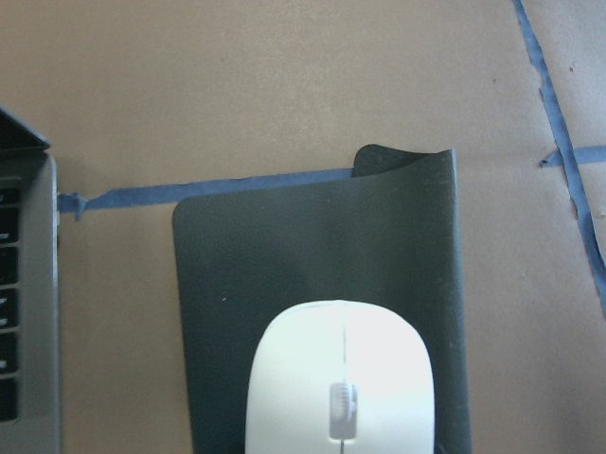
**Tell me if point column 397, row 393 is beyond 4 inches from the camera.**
yes

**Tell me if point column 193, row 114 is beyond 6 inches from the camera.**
yes

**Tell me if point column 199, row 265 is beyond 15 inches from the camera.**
no

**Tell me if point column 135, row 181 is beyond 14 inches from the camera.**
no

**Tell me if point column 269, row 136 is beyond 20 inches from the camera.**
no

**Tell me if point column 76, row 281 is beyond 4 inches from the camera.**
yes

